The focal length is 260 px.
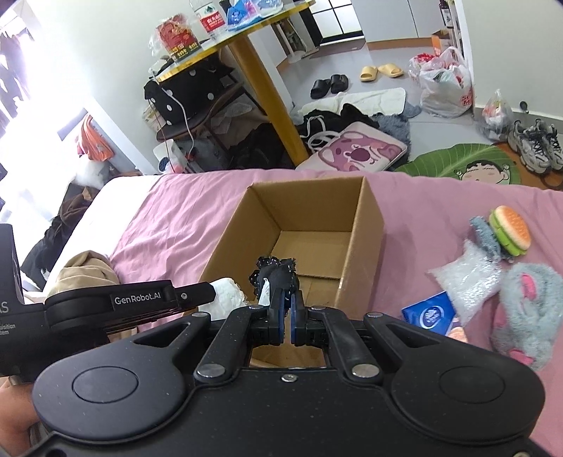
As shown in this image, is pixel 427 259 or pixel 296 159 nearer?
pixel 427 259

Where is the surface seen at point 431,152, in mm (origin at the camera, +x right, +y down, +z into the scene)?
(583, -328, 929)

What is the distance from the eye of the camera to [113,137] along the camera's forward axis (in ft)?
4.027

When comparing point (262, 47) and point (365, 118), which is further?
point (262, 47)

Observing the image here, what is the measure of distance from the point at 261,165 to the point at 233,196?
68.3cm

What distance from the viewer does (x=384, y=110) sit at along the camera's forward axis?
1201 mm

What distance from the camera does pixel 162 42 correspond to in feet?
1.823

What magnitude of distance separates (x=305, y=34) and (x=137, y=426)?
3207 mm

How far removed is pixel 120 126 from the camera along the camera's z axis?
111.3 cm

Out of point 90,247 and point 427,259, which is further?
point 90,247

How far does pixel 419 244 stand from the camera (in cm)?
27.5

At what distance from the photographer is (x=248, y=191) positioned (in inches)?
12.64

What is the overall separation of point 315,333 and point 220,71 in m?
1.375

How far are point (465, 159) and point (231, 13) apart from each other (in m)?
0.954

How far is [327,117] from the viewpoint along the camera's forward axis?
1122 mm

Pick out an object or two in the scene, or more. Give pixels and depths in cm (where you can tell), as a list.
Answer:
- black lacy cloth (274,274)
- blue tissue pack (431,315): 20.5 cm
- burger toy (510,232): 19.4 cm
- fuzzy grey slipper (528,309)

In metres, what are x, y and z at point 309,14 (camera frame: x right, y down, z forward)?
(0.217, -2.368, 2.101)

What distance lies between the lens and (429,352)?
0.059 metres
